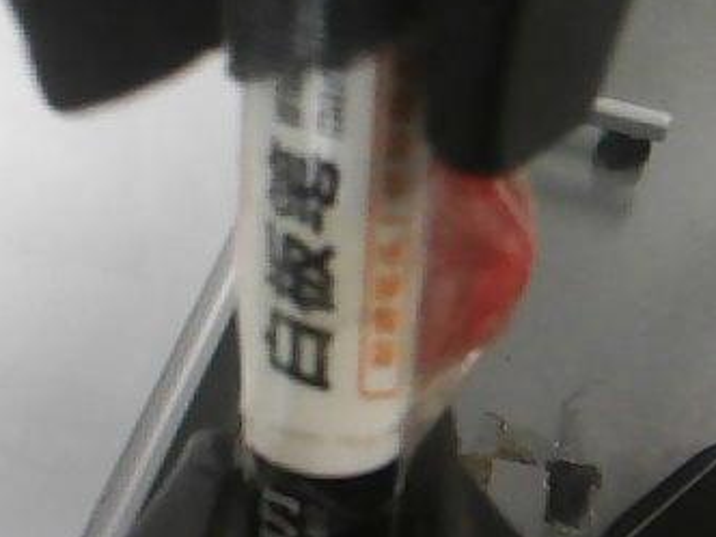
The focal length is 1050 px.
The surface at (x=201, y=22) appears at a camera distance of 8.7 cm.
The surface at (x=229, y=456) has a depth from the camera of 11.4 cm.
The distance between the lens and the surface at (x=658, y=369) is 115.0 cm.
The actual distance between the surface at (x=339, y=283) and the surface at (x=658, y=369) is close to 111.4 cm.
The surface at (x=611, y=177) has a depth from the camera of 125.9 cm.
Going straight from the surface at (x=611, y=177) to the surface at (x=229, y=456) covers 119.4 cm.
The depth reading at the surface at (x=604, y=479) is 110.3 cm.
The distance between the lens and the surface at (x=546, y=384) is 115.5 cm.
